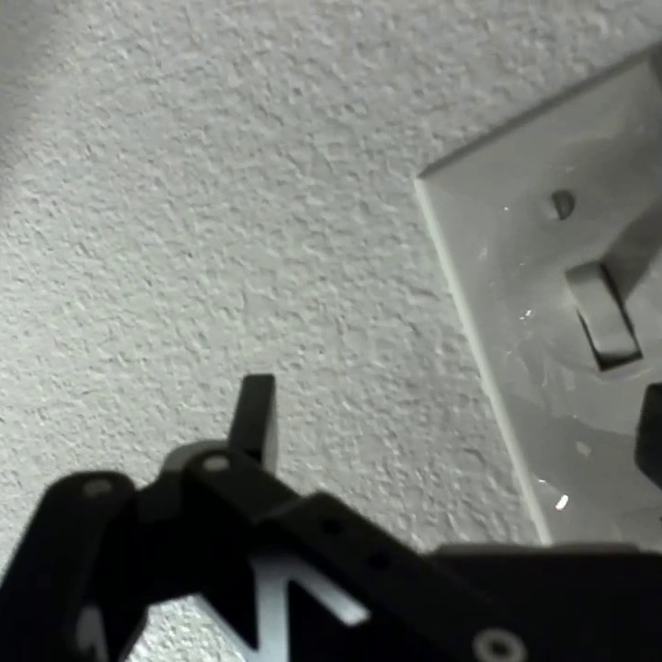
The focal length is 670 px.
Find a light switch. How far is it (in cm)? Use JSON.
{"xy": [602, 313], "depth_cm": 16.5}
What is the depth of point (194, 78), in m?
0.247
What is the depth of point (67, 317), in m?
0.280
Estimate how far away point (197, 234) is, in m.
0.243
